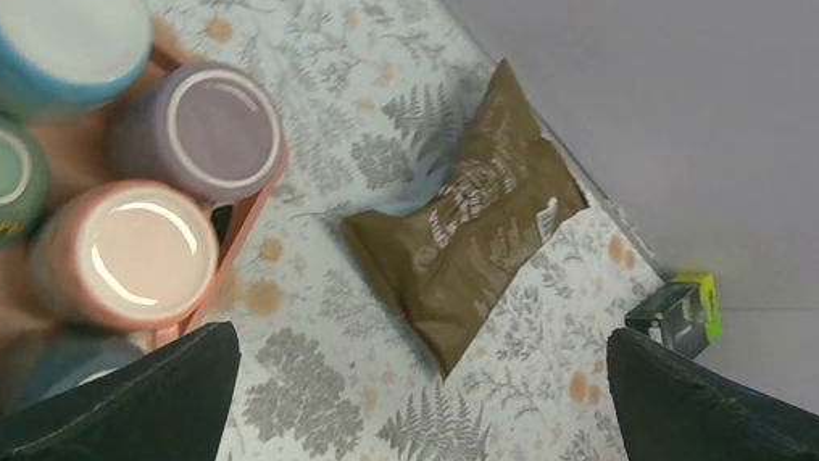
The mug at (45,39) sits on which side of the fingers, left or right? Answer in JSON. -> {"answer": "left"}
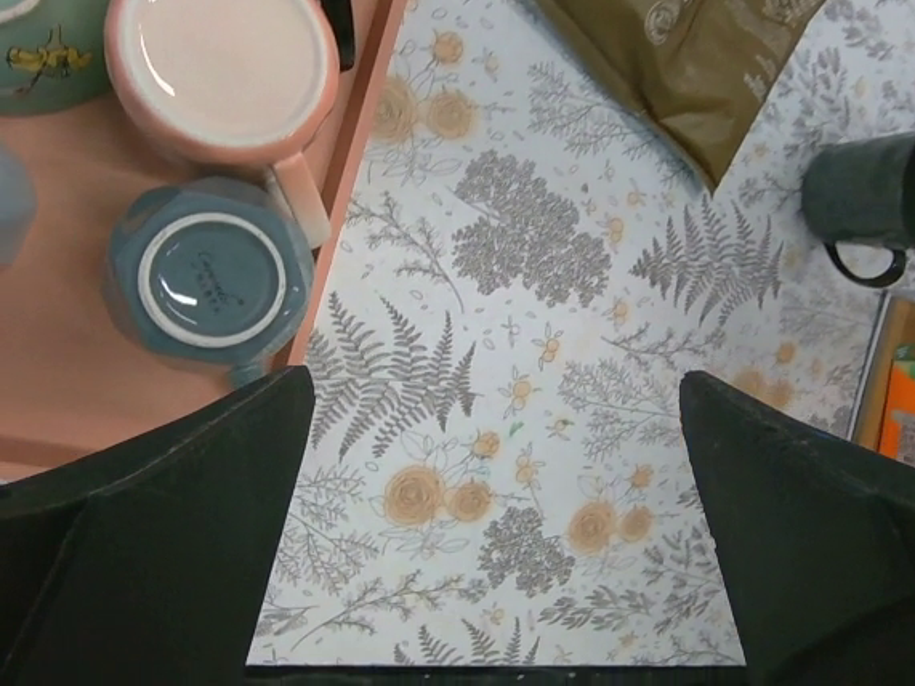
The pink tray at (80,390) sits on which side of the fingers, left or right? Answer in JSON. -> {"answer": "left"}
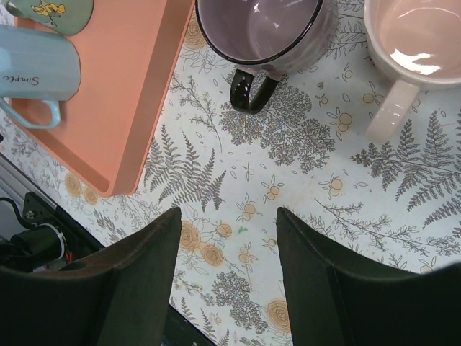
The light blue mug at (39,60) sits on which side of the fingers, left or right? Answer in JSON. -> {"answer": "left"}
